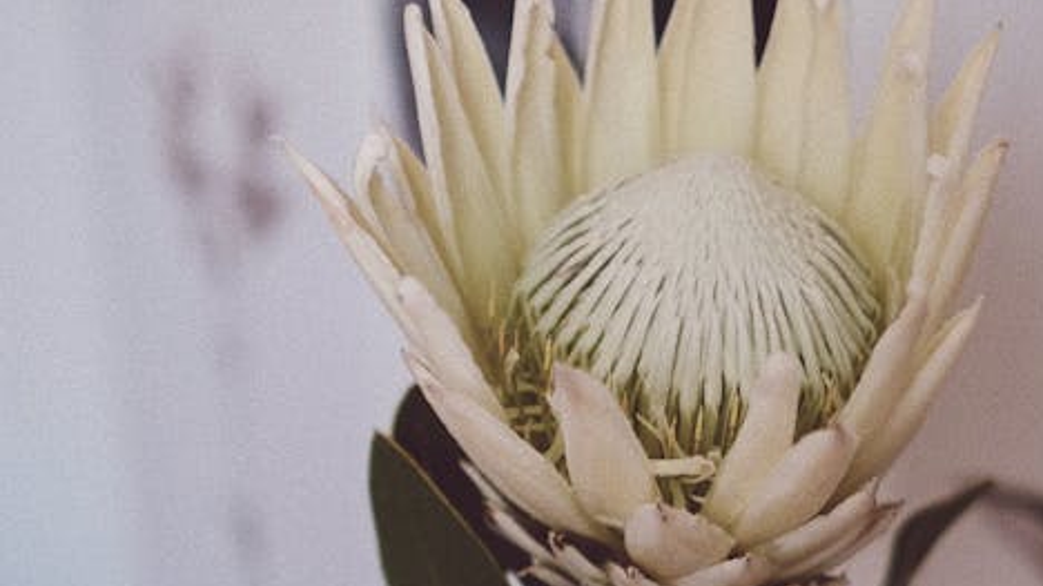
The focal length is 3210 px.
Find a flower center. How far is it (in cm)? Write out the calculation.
Position in the image: (700, 297)
Endpoints: (522, 275), (885, 319)
Apparent span = sqrt((885 - 522)^2 + (319 - 275)^2) = 366 px
Actual span: about 7.4 cm
Depth = focal length * actual span / apparent span = 3210 * 7.4 / 366 = 64.9 cm
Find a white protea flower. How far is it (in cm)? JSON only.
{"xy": [680, 268], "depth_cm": 64.8}
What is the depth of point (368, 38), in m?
1.053
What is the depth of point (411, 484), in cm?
67.1
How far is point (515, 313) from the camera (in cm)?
66.6
